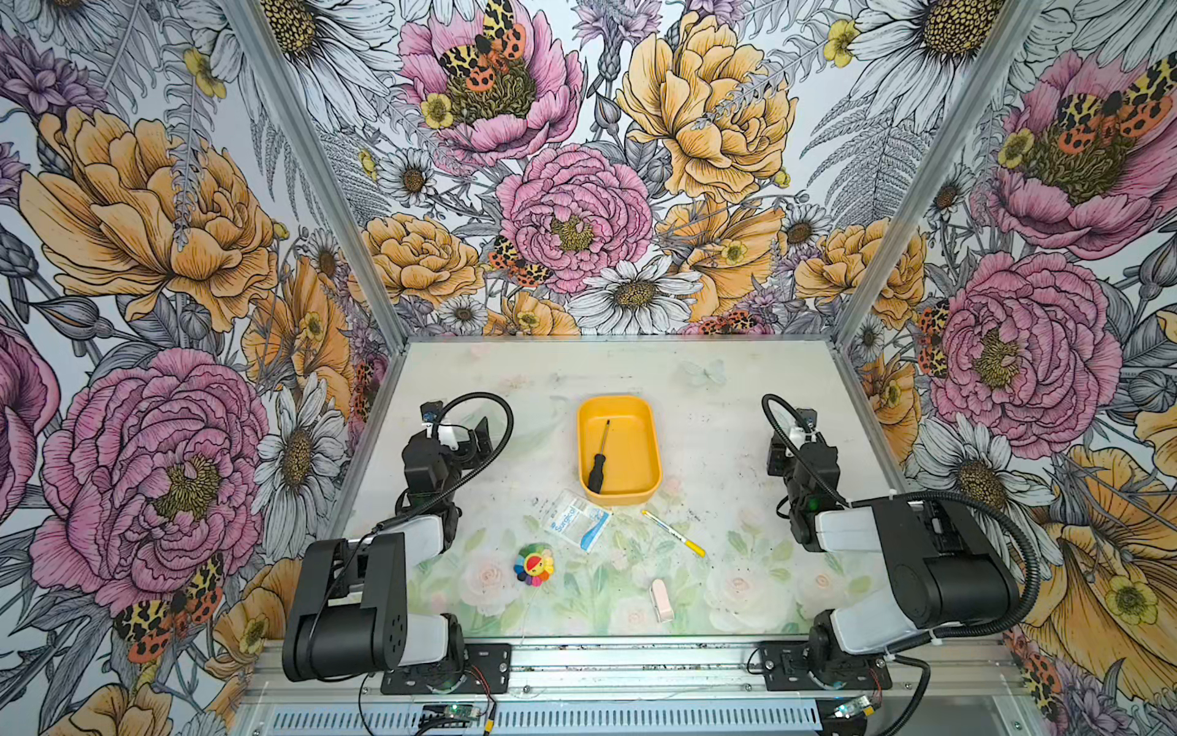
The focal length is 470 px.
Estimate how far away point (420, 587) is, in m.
0.839
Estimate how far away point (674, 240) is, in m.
1.062
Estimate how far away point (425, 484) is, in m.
0.692
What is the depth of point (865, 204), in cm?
99.4
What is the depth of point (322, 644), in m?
0.426
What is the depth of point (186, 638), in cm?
63.6
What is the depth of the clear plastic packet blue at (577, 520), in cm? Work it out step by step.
Real span: about 11.0 cm
Opposite edges: (553, 506), (601, 534)
Span in pixels = sqrt((601 - 553)^2 + (534 - 506)^2) = 56 px
Distance = focal length * real span / span in pixels = 470 * 11.0 / 56 = 92.3 cm
